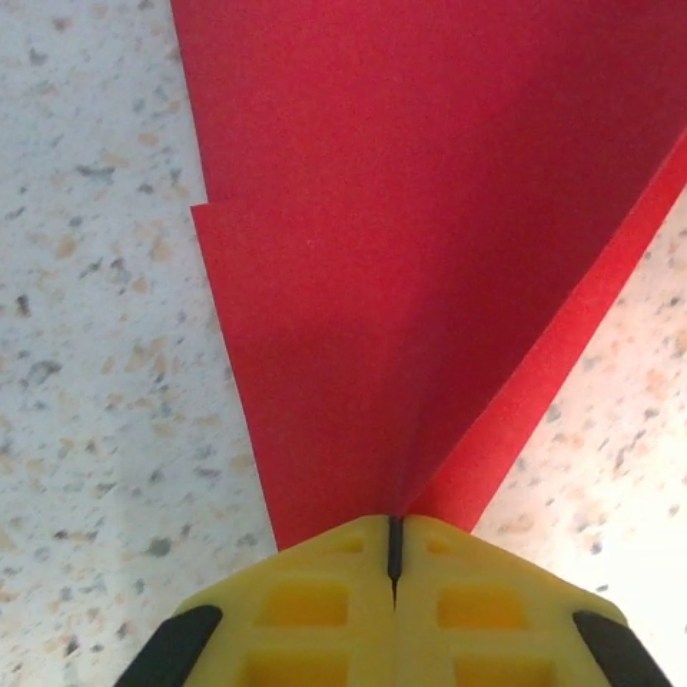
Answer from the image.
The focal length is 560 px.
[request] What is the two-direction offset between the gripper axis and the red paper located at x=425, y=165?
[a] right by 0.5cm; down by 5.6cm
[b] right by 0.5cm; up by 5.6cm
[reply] b
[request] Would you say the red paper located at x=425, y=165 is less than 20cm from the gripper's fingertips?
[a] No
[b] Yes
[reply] b
